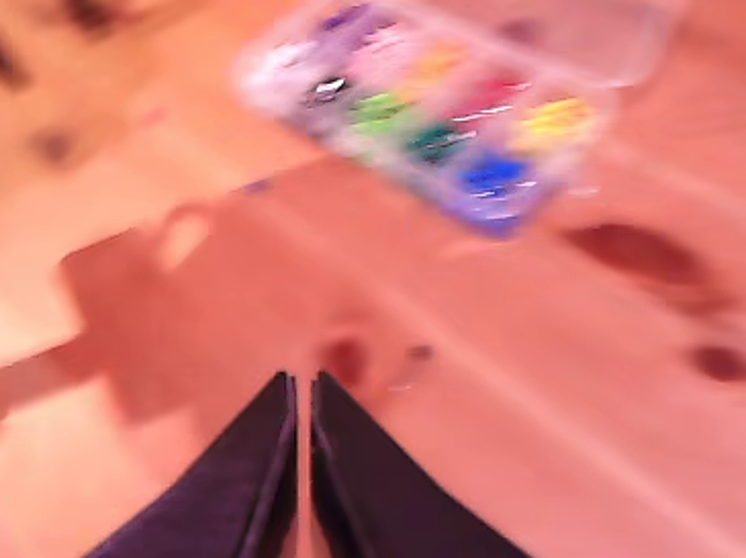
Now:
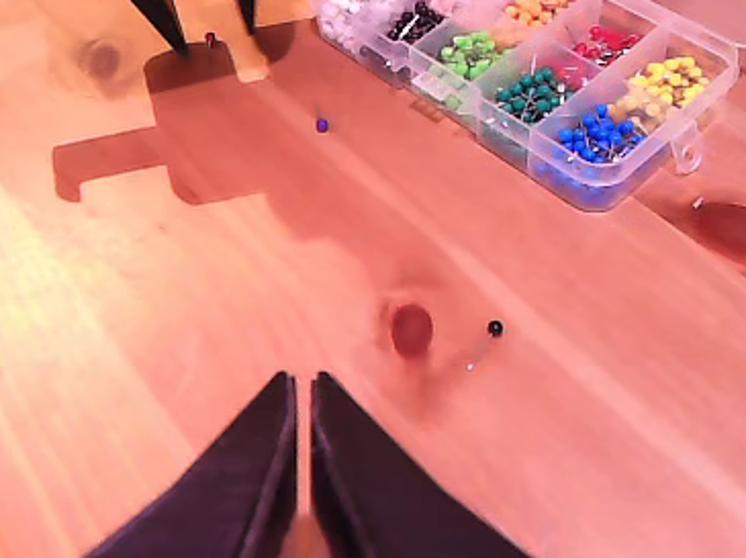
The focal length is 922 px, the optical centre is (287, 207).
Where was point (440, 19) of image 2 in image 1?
[351, 84]
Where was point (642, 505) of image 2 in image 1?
[558, 493]
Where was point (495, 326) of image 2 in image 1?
[423, 349]
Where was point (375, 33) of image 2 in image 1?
[293, 102]
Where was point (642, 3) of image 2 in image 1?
[528, 53]
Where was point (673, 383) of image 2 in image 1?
[577, 383]
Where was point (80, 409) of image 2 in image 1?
[55, 463]
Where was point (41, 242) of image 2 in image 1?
[8, 316]
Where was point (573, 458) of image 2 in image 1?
[496, 458]
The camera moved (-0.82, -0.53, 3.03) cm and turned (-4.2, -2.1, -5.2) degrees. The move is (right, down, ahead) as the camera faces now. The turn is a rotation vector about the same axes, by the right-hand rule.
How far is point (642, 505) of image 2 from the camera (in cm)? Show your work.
Same point in image 1: (558, 493)
Lens distortion: small
With the camera's turn undone = (558, 493) rotated by (4.2, 2.1, 5.2) degrees = (565, 448)
Parallax in x = 565 − 642 = -77 px
Pixels from centre = 565 − 287 = 278 px
Depth = (focal length × move right − pixels from centre × move ahead) / parallax = (922 × (-0.82) − 278 × 3.03) / (-77) = (-756.04 − 842.34) / (-77) = -1598.38 / (-77) = 20.8 cm
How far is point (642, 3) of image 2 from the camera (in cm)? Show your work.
Same point in image 1: (528, 53)
Lens distortion: small
With the camera's turn undone = (528, 53) rotated by (4.2, 2.1, 5.2) degrees = (585, 5)
Parallax in x = 585 − 642 = -57 px
Pixels from centre = 585 − 287 = 298 px
Depth = (focal length × move right − pixels from centre × move ahead) / parallax = (922 × (-0.82) − 298 × 3.03) / (-57) = (-756.04 − 902.94) / (-57) = -1658.98 / (-57) = 29.1 cm
